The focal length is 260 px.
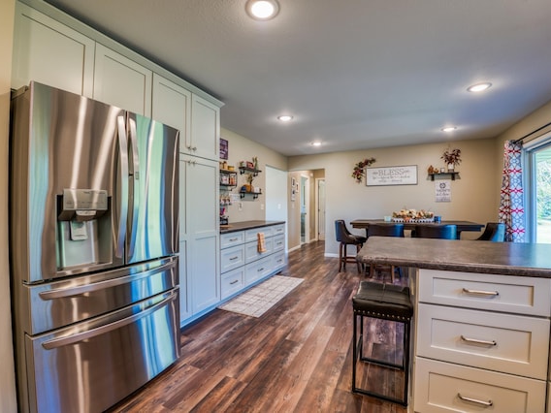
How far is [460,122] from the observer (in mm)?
3851

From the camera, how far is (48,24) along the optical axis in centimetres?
146

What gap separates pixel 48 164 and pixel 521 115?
5.12m

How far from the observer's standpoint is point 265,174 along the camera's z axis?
539 cm

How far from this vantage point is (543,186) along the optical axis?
11.5 ft

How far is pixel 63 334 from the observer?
1.27 m

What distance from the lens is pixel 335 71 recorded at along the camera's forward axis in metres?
2.31

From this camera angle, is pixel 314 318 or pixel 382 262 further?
pixel 314 318

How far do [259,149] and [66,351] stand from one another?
4.36m

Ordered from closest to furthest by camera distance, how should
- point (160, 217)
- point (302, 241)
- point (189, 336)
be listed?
point (160, 217)
point (189, 336)
point (302, 241)

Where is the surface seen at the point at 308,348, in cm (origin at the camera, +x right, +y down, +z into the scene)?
(28, 121, 218)

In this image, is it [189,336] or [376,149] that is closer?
[189,336]

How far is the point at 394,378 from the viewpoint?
1.82m

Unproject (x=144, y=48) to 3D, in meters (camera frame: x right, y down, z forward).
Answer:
(-1.01, -1.21, 1.94)

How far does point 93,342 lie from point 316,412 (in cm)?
133

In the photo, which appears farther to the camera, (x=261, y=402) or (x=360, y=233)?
(x=360, y=233)

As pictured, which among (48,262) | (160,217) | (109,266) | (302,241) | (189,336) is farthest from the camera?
(302,241)

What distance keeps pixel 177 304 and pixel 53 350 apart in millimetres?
768

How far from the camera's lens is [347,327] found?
255 centimetres

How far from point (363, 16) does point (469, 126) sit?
11.3ft

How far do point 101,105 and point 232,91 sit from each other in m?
1.53

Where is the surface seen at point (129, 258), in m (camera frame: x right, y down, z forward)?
(-0.91, 0.32, 1.57)

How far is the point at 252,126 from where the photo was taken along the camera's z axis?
3969mm
